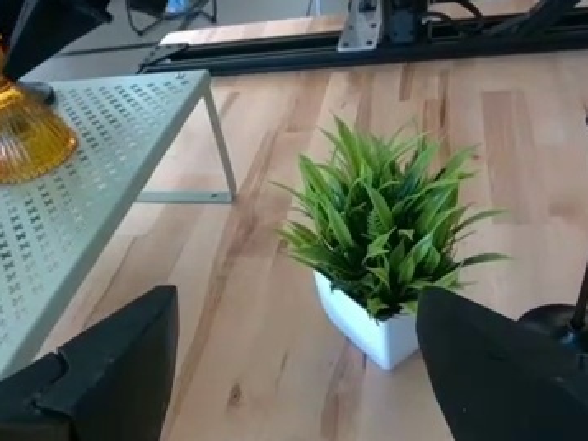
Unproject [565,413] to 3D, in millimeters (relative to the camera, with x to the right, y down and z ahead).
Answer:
(33, 24, 68)

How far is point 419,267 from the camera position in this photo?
0.967ft

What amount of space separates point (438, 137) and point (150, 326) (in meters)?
0.50

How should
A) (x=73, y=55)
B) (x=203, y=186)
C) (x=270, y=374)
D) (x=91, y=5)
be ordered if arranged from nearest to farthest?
(x=91, y=5) < (x=270, y=374) < (x=203, y=186) < (x=73, y=55)

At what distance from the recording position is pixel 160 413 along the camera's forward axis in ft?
0.30

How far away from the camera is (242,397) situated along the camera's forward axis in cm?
36.4

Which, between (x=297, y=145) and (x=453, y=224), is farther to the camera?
(x=297, y=145)

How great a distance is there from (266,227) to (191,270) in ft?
0.26

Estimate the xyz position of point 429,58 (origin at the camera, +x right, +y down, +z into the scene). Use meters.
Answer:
(0.165, -0.200, 0.668)

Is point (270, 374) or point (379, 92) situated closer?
point (270, 374)

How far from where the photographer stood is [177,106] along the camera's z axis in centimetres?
40.4

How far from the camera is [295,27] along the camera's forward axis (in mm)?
820

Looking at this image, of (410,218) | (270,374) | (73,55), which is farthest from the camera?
(73,55)

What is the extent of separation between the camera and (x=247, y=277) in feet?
1.47

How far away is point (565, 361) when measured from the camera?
2.99 inches

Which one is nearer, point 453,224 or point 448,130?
point 453,224

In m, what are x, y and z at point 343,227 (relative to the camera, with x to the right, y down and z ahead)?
(0.026, 0.004, 0.287)

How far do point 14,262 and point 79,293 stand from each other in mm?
175

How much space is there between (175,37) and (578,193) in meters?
0.65

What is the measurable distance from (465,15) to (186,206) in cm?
45.7

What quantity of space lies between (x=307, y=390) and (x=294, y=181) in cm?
23.0

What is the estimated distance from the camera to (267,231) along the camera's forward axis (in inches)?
19.11

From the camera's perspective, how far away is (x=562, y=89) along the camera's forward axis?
576 mm
